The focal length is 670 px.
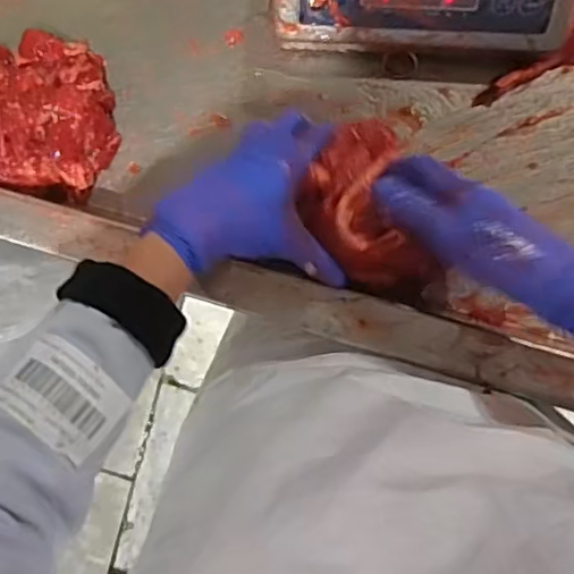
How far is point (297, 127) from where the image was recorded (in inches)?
19.40

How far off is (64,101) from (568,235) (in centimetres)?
41.3

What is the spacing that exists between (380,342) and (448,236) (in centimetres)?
11.8

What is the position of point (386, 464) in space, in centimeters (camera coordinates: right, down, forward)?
(4.0, 7.3, 30.1)

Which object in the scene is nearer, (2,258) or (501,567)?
(501,567)

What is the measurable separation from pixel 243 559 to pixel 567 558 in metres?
0.104

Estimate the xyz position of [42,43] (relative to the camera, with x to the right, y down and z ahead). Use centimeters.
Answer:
(-20.8, -20.7, 52.5)

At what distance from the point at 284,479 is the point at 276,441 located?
0.117ft

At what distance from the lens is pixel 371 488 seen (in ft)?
0.923

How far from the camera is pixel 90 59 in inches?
20.83

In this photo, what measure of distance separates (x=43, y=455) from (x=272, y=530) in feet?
0.538

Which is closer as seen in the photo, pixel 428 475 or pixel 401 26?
pixel 428 475

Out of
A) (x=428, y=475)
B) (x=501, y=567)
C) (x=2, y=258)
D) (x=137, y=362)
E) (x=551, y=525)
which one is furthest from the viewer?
(x=2, y=258)

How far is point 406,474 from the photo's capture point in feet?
0.971

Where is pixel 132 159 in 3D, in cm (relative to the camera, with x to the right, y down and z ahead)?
(-13.3, -10.9, 54.5)

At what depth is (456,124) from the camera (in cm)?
53.6

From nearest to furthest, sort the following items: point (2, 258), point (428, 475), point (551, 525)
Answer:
point (551, 525) → point (428, 475) → point (2, 258)

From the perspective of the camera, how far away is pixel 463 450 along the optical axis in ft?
1.106

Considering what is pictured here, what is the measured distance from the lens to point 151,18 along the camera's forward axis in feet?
1.755

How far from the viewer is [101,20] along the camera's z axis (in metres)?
0.541

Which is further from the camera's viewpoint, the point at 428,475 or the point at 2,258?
the point at 2,258

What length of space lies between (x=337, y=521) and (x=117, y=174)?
37.6 centimetres

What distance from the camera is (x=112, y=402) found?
15.10 inches
